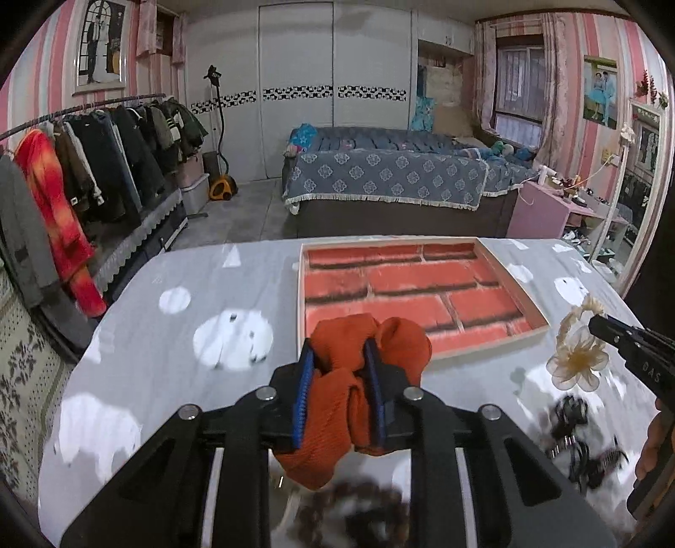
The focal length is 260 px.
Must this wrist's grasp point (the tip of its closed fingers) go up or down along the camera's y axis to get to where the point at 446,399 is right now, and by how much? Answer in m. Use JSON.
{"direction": "down", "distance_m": 0.097}

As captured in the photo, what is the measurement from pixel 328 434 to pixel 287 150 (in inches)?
99.19

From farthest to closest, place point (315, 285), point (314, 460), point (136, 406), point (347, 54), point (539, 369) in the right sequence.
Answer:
point (347, 54) > point (315, 285) > point (539, 369) > point (136, 406) > point (314, 460)

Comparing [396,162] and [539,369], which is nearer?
[539,369]

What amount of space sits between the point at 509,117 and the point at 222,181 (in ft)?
12.228

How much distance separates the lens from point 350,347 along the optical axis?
10.9cm

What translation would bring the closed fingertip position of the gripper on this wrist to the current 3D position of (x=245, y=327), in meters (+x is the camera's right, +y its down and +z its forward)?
(-0.120, 0.031, 0.187)

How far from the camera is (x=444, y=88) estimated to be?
2.726 m

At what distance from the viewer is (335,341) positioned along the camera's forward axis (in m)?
0.112

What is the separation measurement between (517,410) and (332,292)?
0.973 feet

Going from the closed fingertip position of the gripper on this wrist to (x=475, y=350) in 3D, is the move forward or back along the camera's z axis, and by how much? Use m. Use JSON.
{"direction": "forward", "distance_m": 0.119}

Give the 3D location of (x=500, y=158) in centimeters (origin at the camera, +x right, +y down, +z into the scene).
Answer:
(156.3, -114.3, 195.9)

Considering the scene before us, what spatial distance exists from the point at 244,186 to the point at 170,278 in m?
3.125

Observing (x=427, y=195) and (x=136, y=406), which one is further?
(x=427, y=195)

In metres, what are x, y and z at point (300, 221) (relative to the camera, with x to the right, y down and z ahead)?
(-0.235, -0.343, 1.594)

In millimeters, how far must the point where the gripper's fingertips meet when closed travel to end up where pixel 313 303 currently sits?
232

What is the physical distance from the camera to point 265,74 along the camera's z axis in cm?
240.8

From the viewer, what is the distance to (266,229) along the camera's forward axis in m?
2.142

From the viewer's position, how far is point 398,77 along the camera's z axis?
8.464ft

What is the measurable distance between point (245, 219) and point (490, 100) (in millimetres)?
3346

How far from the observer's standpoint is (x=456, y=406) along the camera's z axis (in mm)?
230

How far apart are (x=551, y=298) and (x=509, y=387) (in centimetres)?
22.3

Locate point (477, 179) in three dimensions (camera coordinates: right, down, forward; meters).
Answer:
(0.950, -0.661, 1.502)

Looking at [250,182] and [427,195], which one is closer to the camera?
[427,195]

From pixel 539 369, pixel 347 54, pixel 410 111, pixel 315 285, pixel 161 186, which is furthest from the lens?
pixel 410 111

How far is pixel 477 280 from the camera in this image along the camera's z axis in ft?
1.296

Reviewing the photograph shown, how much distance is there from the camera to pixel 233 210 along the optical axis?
99.87 inches
